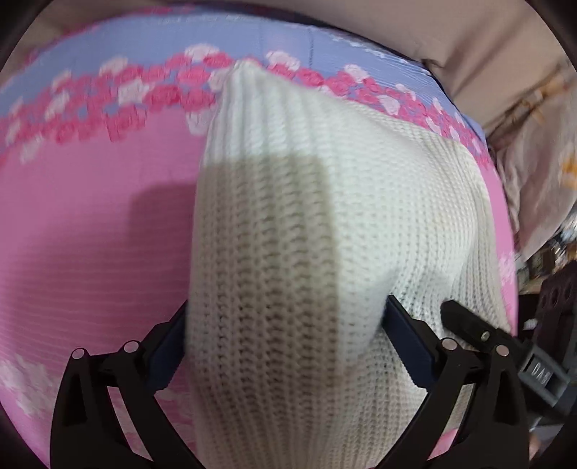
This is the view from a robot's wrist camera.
Q1. Looking at this photo, what's the depth of the spot at x=416, y=70? Measure in inches. Roughly is fine.
A1. That's 12 in.

Q2. Estimate how far from the lens the spot at x=260, y=62 is. Measure in inches. Roughly is fine.
A2. Estimated at 7 in.

Q3. The spot at x=312, y=86 is how far from the camera? Measure in inches. Roughly is fine.
A3. It's about 8 in away.

Q4. For this image, is the spot at x=259, y=334 less than 7 in away from the camera?
A4. yes

Q5. What is the depth value of the spot at x=175, y=289? Measure in inches. Roughly is fine.
A5. 4 in or so.

Q6. What's the as-the-crow-flies distance from the spot at x=175, y=289 to the spot at x=312, y=86? Measure in inches. Roughly is fine.
A6. Around 9 in, point to point.

Q7. How far is the spot at x=270, y=313 from where the picture was taken? Measure in inches. Roughly is fine.
A7. Close to 3 in.

Q8. Roughly how far is the spot at x=123, y=307 from the spot at x=259, y=334 in the actual scene? Measure in inches. Roughly is fine.
A8. It comes to 3 in.

